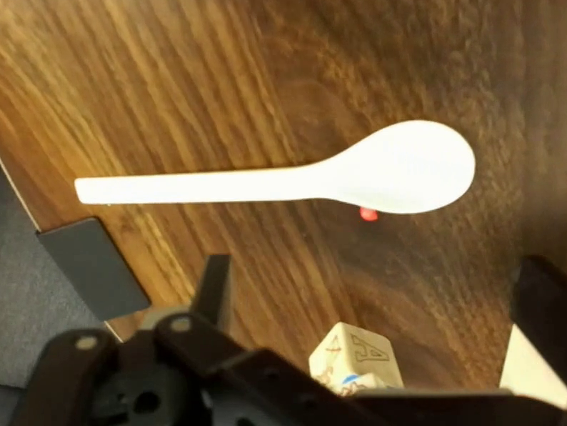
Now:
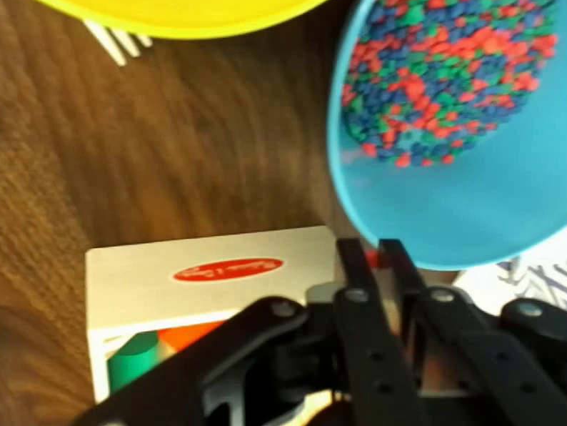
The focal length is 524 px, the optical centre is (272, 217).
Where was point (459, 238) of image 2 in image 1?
out of view
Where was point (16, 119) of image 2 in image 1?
[495, 157]
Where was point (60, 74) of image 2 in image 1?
[555, 105]
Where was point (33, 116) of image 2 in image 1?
[512, 153]
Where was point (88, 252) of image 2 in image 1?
hidden
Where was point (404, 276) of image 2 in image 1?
on the gripper
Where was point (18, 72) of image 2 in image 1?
[513, 106]
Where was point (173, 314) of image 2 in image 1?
out of view
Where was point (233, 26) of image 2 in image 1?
out of view
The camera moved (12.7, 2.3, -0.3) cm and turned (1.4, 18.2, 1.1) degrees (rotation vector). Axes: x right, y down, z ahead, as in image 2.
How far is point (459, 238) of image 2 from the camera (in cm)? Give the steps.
Match in image 1: out of view, so can't triangulate
Depth by eye: about 27.1 cm
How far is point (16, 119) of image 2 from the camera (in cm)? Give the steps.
Match in image 1: (495, 157)
Lens distortion: small
With the camera's turn undone = (495, 157) rotated by (-1.4, -18.2, -1.1) degrees = (315, 172)
Disparity in x = 315 - 16 = 299 px
Pixels from centre = 315 - 272 = 43 px
Depth = (focal length * move right - pixels from centre * move ahead) / disparity = (524 * 12.7 - 43 * (-0.3)) / 299 = (6654.8 - (-12.9)) / 299 = 6667.7 / 299 = 22.3 cm
